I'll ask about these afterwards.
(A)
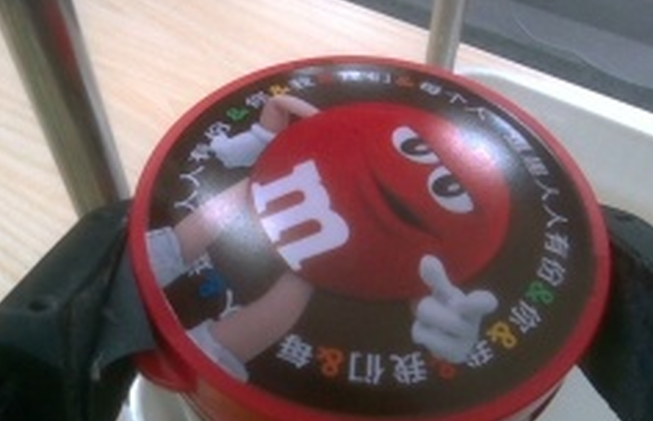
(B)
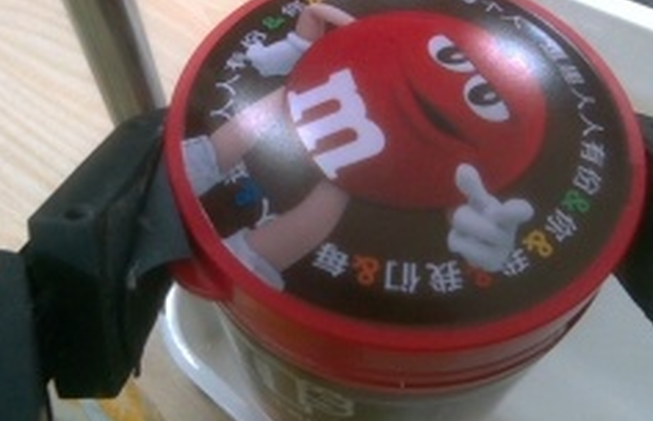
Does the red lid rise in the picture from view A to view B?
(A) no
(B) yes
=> B
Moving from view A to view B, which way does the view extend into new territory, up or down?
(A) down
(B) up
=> A
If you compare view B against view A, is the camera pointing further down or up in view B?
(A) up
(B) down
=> B
